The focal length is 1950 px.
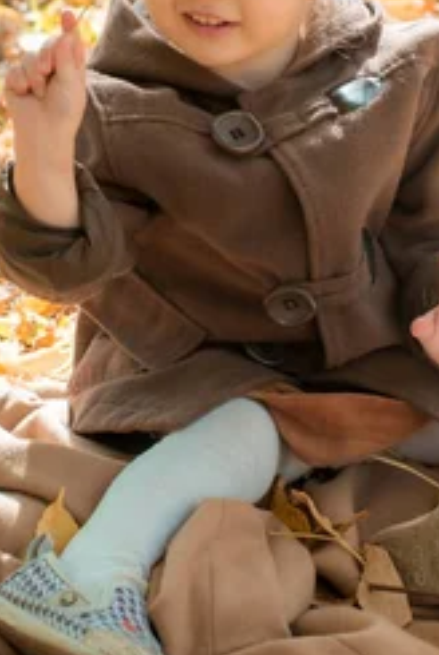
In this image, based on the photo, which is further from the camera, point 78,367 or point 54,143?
point 78,367

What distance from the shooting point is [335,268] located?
2692 mm

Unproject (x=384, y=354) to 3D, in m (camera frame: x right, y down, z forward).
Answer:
(0.23, 0.04, 2.76)

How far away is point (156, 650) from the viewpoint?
2409 mm

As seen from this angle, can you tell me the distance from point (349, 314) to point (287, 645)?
1.63 feet

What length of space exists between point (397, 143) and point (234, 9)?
0.36 metres

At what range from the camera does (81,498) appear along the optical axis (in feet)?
8.78

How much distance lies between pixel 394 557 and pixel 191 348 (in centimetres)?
40

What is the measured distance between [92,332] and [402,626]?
648 millimetres

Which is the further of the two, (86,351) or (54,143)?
(86,351)

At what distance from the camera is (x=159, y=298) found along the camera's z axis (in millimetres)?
2748

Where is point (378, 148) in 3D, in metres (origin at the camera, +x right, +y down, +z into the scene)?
(0.22, -0.25, 2.68)

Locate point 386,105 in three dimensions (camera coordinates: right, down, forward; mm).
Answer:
(231, -307, 2683)

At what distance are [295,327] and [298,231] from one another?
0.46 ft

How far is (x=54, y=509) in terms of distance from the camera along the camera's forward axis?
2618 mm

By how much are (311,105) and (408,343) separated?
0.37 metres

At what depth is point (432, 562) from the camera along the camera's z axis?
258cm

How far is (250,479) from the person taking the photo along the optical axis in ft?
8.78

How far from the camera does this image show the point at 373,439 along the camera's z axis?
275 centimetres

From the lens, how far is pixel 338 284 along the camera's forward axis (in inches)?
106
